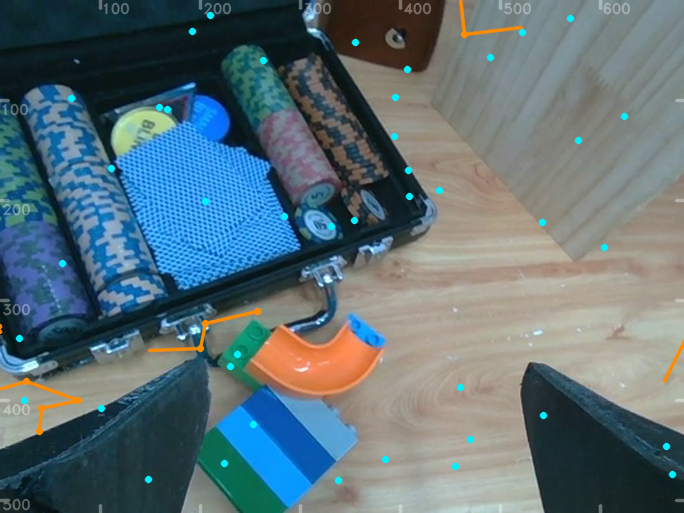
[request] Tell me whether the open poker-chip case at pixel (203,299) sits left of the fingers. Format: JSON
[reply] {"estimate": true}
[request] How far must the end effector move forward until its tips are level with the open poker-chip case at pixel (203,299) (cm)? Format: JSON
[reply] {"estimate_cm": 14.2}
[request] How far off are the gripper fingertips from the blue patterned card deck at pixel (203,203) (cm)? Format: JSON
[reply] {"estimate_cm": 27.3}
